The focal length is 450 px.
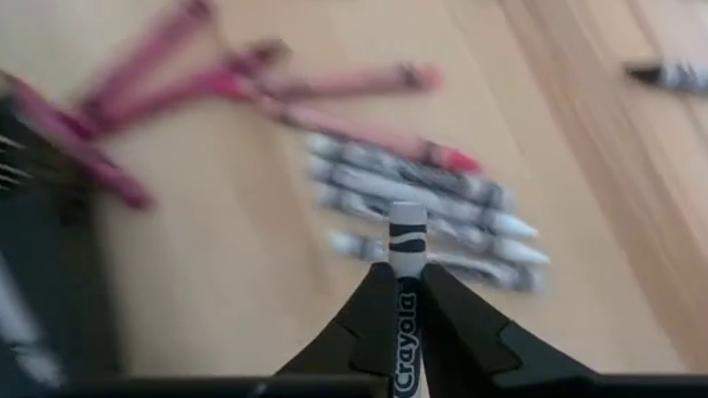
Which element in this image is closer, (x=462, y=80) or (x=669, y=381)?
(x=669, y=381)

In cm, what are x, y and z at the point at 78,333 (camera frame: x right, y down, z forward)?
(-10.9, 5.3, 18.0)

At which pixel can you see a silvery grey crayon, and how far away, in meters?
(405,251), 0.102 meters

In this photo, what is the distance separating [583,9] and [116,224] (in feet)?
0.702

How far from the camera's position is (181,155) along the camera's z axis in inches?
7.48

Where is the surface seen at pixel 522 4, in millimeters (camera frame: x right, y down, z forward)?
(71, -82, 187)

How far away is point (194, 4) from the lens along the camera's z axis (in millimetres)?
195

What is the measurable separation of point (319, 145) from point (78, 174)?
98 millimetres

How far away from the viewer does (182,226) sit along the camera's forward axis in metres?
0.186

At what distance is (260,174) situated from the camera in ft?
0.610

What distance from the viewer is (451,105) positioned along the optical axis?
0.602 feet

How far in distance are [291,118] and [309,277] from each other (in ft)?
0.210

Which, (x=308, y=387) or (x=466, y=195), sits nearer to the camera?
(x=308, y=387)

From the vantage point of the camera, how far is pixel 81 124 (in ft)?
0.624

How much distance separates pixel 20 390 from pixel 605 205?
24.1cm

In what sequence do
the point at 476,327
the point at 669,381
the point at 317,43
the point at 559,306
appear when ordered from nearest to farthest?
the point at 669,381, the point at 476,327, the point at 559,306, the point at 317,43

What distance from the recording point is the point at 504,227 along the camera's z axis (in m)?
0.169

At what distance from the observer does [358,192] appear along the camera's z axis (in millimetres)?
176
